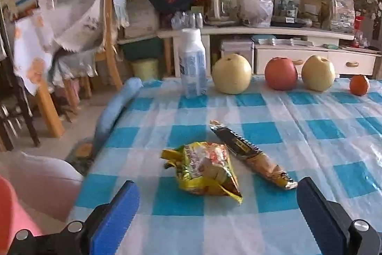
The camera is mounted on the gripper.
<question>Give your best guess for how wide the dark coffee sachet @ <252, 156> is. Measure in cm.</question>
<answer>2.7 cm</answer>
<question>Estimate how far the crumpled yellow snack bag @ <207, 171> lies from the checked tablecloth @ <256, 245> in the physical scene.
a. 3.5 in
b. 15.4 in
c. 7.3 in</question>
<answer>a</answer>
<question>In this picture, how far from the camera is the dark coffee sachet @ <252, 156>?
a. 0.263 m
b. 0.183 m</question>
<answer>a</answer>
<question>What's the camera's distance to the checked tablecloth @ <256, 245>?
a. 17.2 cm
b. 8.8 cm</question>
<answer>a</answer>
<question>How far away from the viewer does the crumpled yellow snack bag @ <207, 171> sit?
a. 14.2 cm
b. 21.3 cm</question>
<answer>b</answer>
